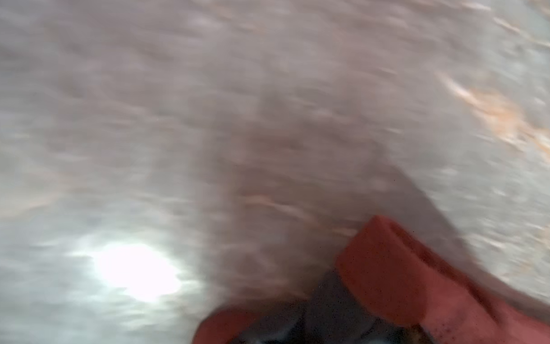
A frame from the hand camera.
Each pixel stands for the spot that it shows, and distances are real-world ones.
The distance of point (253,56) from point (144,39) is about 1.1 in.
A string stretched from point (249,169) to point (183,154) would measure 0.7 in.
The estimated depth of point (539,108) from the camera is 3.5 in.
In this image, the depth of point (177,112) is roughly 3.4 in.
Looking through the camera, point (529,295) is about 4.1 in away.
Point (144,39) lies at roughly 3.3 in from the camera.
